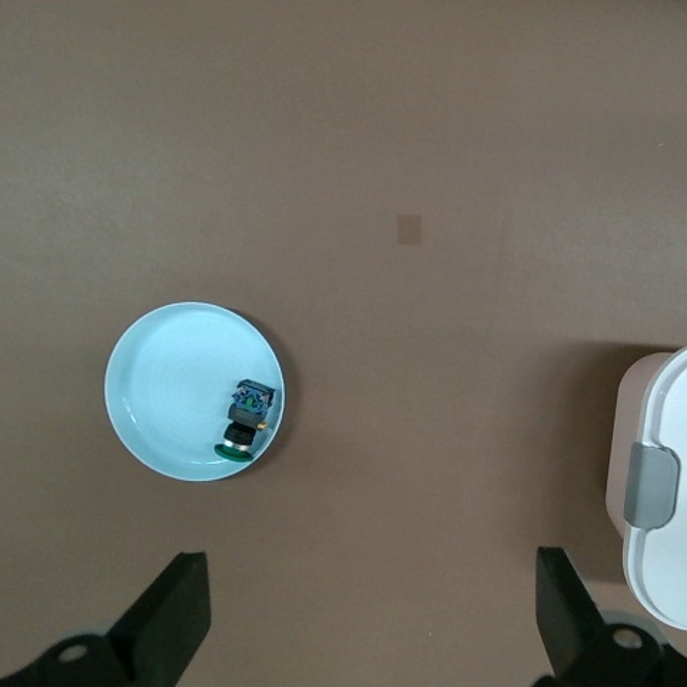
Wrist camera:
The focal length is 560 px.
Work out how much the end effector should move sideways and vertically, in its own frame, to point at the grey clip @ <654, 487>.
right: 19.9 cm / down: 6.8 cm

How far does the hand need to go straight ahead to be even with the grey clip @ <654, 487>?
26.0 cm

